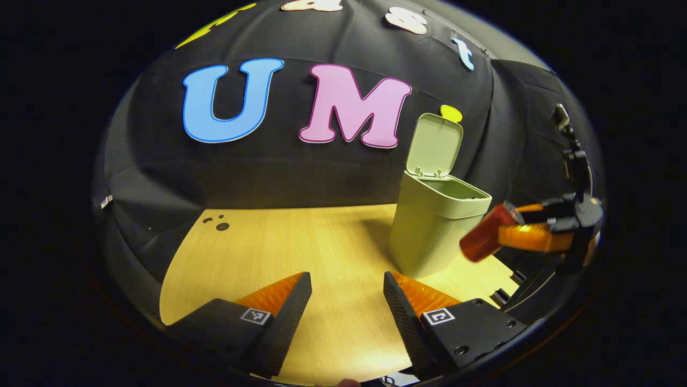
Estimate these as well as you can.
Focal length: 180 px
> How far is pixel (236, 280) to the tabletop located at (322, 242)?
Pixel (236, 280) and the tabletop located at (322, 242) sit about 30.4 cm from each other.
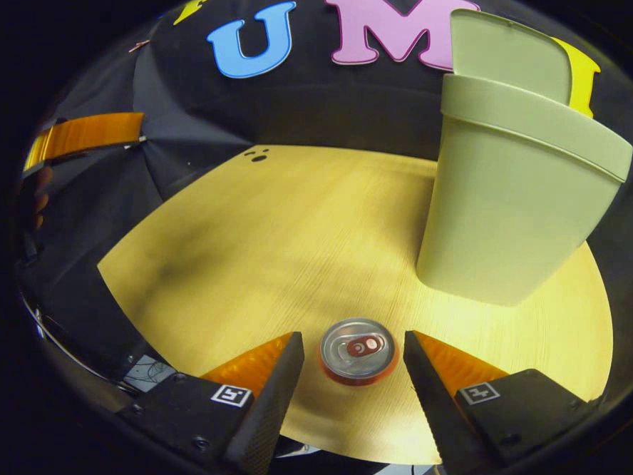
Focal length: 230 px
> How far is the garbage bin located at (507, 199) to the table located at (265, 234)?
The garbage bin located at (507, 199) and the table located at (265, 234) sit about 38.0 cm from each other.
